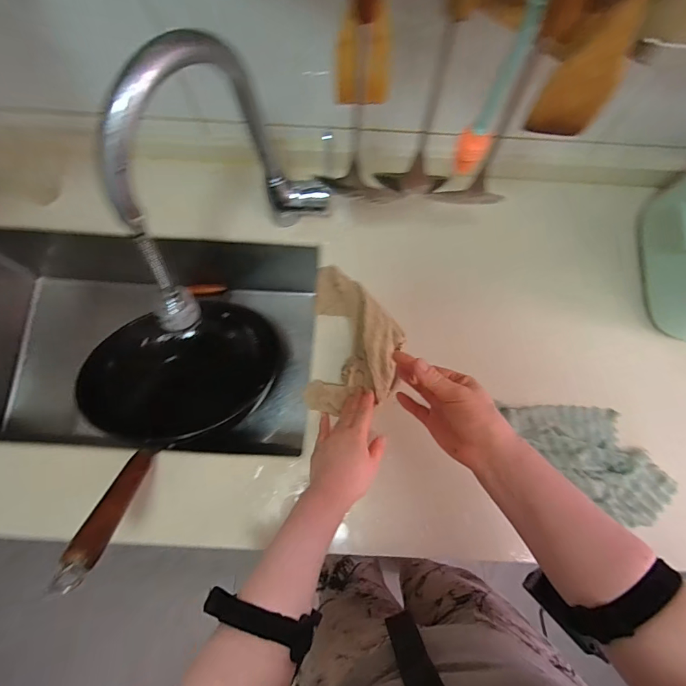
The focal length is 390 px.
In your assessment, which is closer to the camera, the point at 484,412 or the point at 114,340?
the point at 484,412

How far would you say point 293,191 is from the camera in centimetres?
57.3

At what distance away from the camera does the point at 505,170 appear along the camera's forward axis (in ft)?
2.130

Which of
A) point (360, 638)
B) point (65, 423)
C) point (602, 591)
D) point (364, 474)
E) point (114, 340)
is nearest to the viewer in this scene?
point (602, 591)

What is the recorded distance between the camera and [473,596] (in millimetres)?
660

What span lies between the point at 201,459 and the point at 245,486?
74 millimetres

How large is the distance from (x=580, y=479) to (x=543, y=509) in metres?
0.250

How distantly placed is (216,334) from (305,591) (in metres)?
0.510

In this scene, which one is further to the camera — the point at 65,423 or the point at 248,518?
the point at 65,423

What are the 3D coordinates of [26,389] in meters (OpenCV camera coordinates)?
(-0.674, 0.100, 0.850)

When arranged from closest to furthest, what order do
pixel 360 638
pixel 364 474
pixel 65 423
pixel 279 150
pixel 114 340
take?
pixel 364 474 → pixel 360 638 → pixel 279 150 → pixel 114 340 → pixel 65 423

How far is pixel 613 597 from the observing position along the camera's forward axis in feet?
0.982

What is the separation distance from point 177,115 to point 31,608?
64.14 inches

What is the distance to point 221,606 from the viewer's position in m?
0.368

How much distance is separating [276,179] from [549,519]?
0.517 m

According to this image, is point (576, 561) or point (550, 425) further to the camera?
point (550, 425)

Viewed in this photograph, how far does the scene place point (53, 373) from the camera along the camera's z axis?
0.905m

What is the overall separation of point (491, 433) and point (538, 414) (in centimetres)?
23.7

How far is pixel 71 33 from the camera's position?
449mm

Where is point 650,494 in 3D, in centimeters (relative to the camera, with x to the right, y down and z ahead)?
(43.4, 21.4, 54.0)

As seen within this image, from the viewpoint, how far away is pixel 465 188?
40.6 centimetres

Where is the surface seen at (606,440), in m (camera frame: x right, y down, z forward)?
(0.382, 0.142, 0.558)

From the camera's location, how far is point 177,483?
1.797ft
